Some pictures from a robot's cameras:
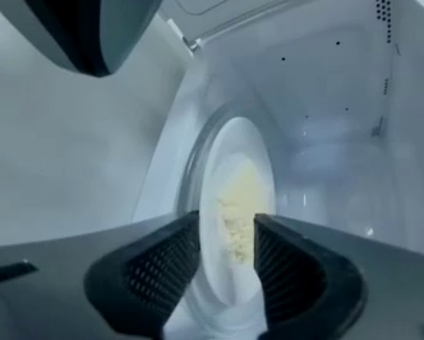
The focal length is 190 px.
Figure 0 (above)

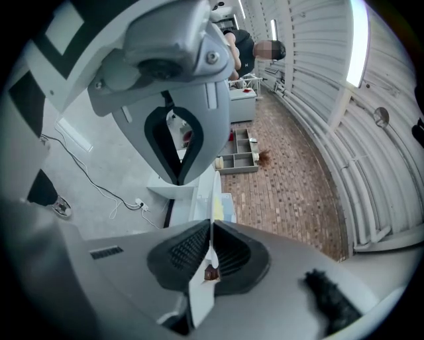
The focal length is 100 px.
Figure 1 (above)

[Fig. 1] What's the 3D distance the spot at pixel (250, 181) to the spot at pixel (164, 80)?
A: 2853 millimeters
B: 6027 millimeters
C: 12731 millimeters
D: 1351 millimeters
D
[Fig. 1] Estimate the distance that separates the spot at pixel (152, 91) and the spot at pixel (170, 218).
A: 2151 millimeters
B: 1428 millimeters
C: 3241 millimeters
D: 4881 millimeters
B
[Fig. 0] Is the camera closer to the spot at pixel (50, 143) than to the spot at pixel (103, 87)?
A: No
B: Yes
B
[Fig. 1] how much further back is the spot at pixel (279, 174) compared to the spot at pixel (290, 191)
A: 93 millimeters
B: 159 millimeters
B
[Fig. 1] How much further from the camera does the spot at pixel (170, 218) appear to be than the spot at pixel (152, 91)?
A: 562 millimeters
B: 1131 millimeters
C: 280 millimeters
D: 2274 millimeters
B
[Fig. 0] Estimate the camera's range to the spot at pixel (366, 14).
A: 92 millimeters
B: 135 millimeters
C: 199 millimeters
A
